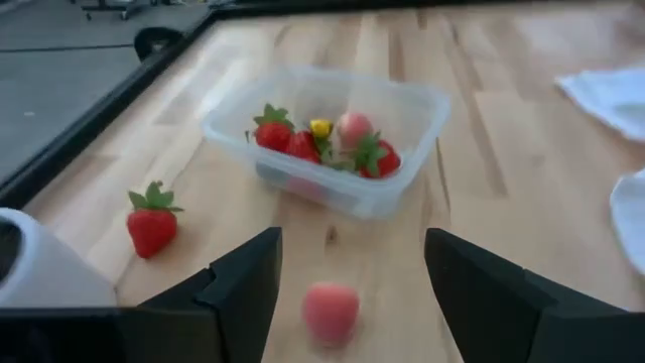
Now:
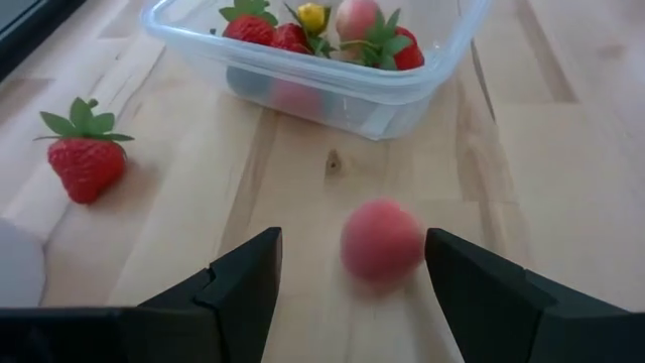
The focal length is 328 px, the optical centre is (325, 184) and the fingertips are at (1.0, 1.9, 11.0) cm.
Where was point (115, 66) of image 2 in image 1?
[168, 148]
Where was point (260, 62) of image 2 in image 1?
[280, 164]
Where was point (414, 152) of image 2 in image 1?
[391, 230]
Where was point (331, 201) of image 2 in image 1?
[328, 264]
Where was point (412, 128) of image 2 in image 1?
[390, 212]
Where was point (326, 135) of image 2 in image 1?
[326, 214]
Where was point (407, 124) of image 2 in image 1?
[386, 209]
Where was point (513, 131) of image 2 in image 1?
[463, 217]
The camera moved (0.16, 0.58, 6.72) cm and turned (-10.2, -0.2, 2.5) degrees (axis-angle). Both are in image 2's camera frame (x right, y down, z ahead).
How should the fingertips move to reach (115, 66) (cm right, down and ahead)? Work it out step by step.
Match in image 1: (168, 148)
Lens distortion: small
With the camera's turn undone = (168, 148) rotated by (10.2, 0.2, -2.5) degrees = (161, 94)
Parallax in x = 161 − 115 = 46 px
Pixels from centre = 161 − 325 = -164 px
Depth = (focal length × move right − pixels from centre × move ahead) / parallax = (328 × 0.16 − (-164) × 6.72) / 46 = (52.48 − (-1102.08)) / 46 = 1154.56 / 46 = 25.1 cm
Right of the camera ≈ -16.4 cm
Down from the camera ≈ -9.2 cm
Offset = (right, down, depth) − fingertips = (-16.4, -9.2, 25.1) − (1.0, 1.9, 11.0) = (-17.4, -11.1, 14.1) cm
Between the fingers? no
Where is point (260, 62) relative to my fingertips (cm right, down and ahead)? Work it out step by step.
Match in image 1: (280, 164)
Lens distortion: small
With the camera's turn undone = (280, 164) rotated by (10.2, 0.2, -2.5) degrees = (278, 106)
Parallax in y = 106 − 62 = 44 px
Pixels from centre = 106 − 184 = -78 px
Depth = (focal length × move down − pixels from centre × move ahead) / parallax = (328 × 0.58 − (-78) × 6.72) / 44 = (190.24 − (-524.16)) / 44 = 714.4 / 44 = 16.2 cm
Right of the camera = (x − centre x) × depth / focal length = (260 − 325) × 16.2 / 328 = -3.2 cm
Down from the camera = (y − centre y) × depth / focal length = (62 − 184) × 16.2 / 328 = -6.0 cm
Offset = (right, down, depth) − fingertips = (-3.2, -6.0, 16.2) − (1.0, 1.9, 11.0) = (-4.2, -7.9, 5.2) cm
Between the fingers? no
